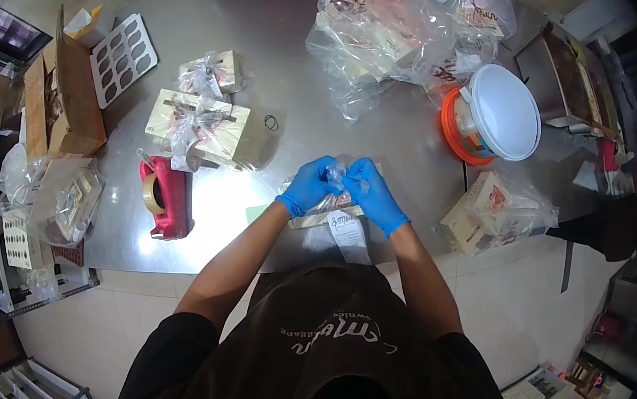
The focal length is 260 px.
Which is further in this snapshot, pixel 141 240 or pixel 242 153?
pixel 141 240

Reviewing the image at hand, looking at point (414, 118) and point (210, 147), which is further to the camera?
point (414, 118)

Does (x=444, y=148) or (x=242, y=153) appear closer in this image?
(x=242, y=153)

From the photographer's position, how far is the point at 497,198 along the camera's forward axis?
0.53 metres

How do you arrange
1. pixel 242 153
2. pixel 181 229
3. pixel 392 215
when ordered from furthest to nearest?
pixel 181 229
pixel 242 153
pixel 392 215

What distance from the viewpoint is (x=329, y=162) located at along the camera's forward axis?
487mm

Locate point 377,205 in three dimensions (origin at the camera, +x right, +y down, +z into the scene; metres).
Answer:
(0.103, 0.011, 0.442)

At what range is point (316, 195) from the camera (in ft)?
1.55

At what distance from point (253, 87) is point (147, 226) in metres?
0.47

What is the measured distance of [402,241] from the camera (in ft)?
1.40

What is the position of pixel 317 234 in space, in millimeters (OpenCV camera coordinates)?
(-3, 83, 608)

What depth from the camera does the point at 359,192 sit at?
1.496 ft

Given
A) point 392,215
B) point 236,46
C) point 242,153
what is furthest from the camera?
point 236,46

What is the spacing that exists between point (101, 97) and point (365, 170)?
84.4cm

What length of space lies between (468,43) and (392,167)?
0.42 m

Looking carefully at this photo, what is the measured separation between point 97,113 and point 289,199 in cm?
68.3

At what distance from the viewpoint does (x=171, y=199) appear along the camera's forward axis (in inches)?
20.59

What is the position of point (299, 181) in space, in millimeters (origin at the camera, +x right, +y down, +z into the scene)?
(-35, -33, 473)

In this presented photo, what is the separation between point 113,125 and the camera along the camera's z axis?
1.892ft

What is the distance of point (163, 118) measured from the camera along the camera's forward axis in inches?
17.32

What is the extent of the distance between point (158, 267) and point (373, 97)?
72.7 centimetres

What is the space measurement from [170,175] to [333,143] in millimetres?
392

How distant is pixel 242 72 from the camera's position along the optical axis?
0.59 m
